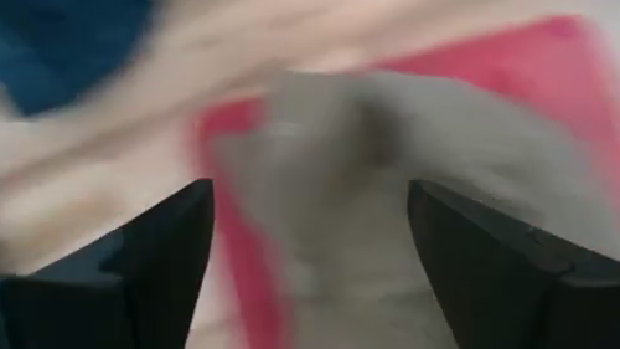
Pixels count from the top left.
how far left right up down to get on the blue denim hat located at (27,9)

Left: 19.4 centimeters, up: 3.8 centimeters.

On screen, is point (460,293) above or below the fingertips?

Below.

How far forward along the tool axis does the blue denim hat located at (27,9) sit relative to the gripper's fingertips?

20.8 centimeters.

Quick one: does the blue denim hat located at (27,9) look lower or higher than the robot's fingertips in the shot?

Higher.

